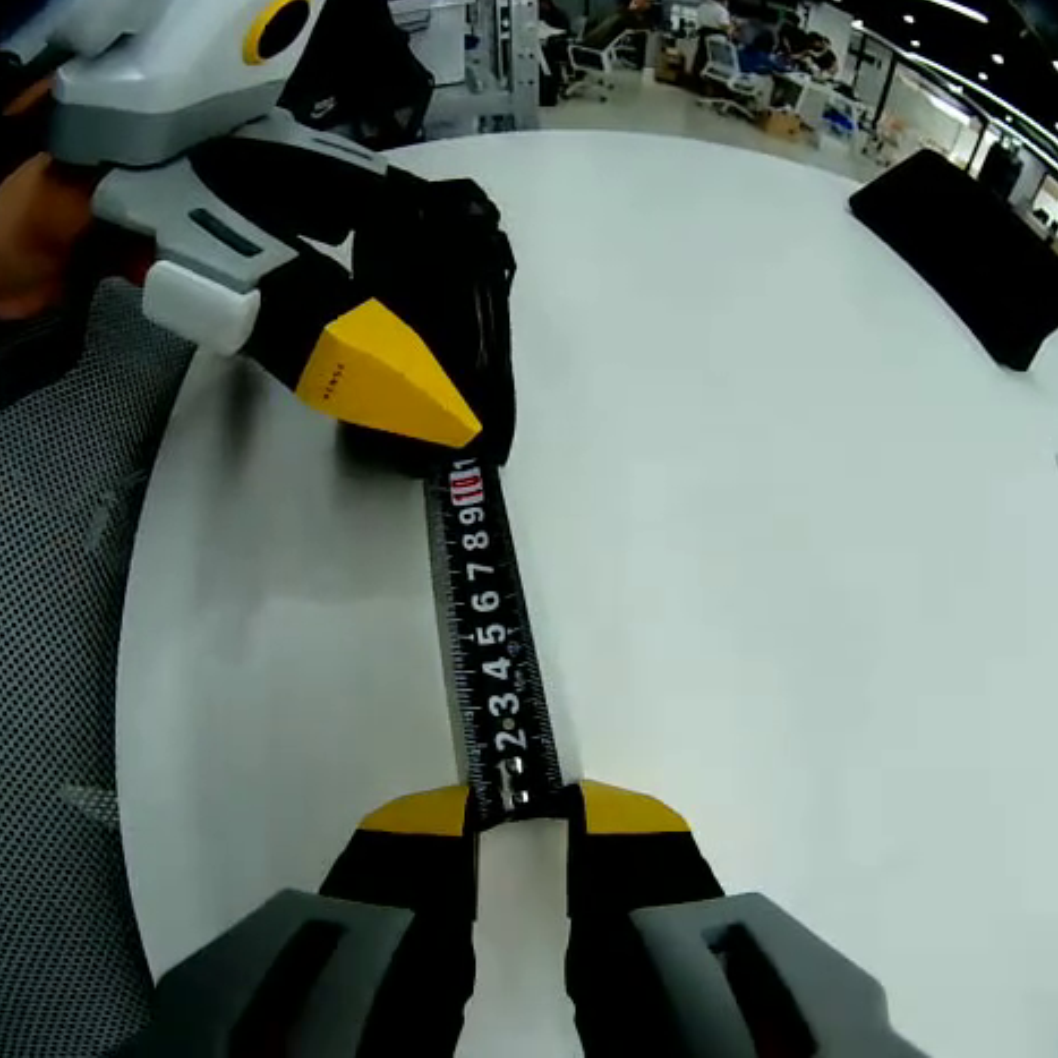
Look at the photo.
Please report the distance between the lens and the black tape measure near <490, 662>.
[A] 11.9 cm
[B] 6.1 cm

[A]

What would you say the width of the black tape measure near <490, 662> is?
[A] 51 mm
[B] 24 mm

[B]

